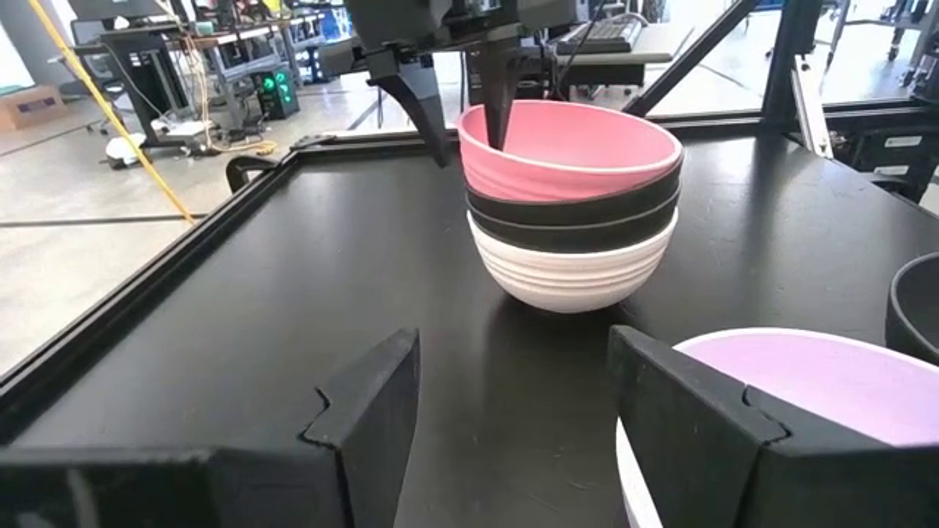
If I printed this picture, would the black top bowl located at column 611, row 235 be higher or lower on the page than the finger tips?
higher
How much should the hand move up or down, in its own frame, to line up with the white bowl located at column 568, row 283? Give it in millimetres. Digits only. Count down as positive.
61
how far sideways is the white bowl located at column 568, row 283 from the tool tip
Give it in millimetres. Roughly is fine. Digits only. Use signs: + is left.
-52
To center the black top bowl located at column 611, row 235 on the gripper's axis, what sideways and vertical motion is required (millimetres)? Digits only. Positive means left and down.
[-73, 25]
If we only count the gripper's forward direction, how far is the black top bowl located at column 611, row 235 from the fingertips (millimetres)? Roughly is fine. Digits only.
183
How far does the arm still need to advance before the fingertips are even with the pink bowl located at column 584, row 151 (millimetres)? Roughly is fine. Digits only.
296
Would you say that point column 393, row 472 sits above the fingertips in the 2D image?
no
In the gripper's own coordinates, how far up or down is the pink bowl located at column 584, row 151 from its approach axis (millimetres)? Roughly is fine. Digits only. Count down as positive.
-13
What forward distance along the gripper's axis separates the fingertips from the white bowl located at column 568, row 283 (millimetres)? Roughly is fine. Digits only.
195
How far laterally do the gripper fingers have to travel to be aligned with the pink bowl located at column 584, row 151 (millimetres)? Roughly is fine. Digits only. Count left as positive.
-79
